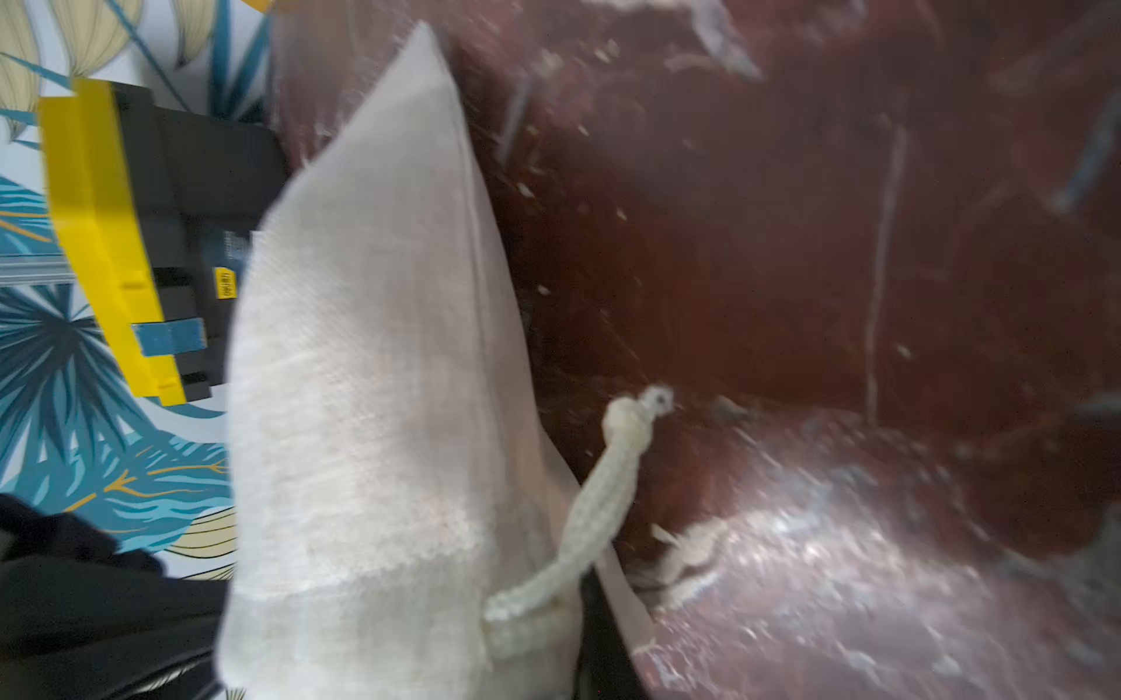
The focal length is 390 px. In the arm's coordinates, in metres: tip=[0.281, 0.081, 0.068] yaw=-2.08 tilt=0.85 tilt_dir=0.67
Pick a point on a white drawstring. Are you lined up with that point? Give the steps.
White drawstring: pixel (519, 616)
Where the gripper would land, going straight down: (680, 480)
Error right in the picture ~ 0.012 m (measured parallel to the ground, though from here the point appears left of the landing spot)
Error up in the picture ~ 0.008 m (measured parallel to the ground, though from here the point appears below the landing spot)
Picture right, in the arm's axes = (cos(yaw), sin(yaw)) = (cos(-2.08), sin(-2.08)) = (-0.487, -0.873)
Picture up, in the arm's axes = (-sin(yaw), cos(yaw)) = (0.873, -0.487)
Move = error right * picture right + error up * picture up = 0.012 * (-0.487, -0.873) + 0.008 * (0.873, -0.487) = (0.001, -0.014) m
Goal = tip + move = (0.281, 0.081) + (0.001, -0.014) = (0.282, 0.067) m
Length of the move = sqrt(0.001**2 + (-0.014)**2) = 0.014 m
Lined up (within 0.02 m)? 0.014 < 0.02, so yes
